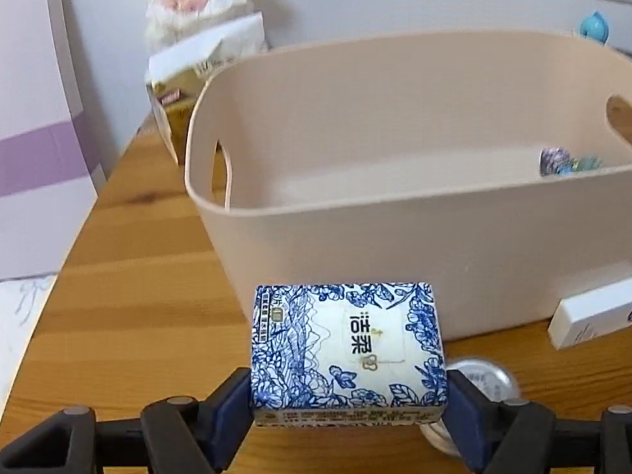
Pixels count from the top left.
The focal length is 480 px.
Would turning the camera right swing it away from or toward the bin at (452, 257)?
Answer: toward
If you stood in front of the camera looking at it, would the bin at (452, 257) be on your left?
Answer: yes
